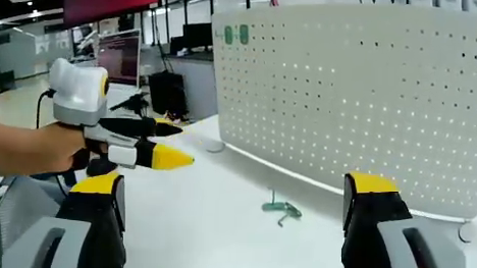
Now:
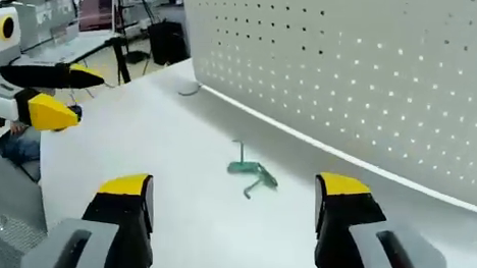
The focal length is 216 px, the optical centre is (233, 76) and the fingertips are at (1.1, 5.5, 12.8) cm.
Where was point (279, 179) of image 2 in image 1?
[303, 211]
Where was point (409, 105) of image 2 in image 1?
[405, 145]
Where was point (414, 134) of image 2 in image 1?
[409, 166]
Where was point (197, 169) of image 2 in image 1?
[238, 210]
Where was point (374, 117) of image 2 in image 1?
[381, 156]
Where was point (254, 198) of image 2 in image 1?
[285, 226]
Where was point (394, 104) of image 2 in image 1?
[395, 146]
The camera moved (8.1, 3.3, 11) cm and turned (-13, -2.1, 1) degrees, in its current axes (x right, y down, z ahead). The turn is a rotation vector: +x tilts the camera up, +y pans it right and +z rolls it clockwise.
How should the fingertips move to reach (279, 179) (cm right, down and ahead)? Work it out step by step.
Match in image 1: (303, 211)
Lens distortion: too large to triangulate
Depth ~ 26.4 cm
Right of the camera ~ 6.1 cm
Down from the camera ~ 13.9 cm
From the fingertips = (right, down, depth) - fingertips = (6.1, 13.9, 26.4) - (1.1, 5.5, 12.8) = (5.0, 8.4, 13.6) cm
Between the fingers? no
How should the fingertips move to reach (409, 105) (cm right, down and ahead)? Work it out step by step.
Match in image 1: (405, 145)
Lens distortion: too large to triangulate
Depth ~ 18.5 cm
Right of the camera ~ 20.1 cm
Down from the camera ~ 3.3 cm
From the fingertips = (right, down, depth) - fingertips = (20.1, 3.3, 18.5) - (1.1, 5.5, 12.8) = (19.0, -2.2, 5.7) cm
Between the fingers? no
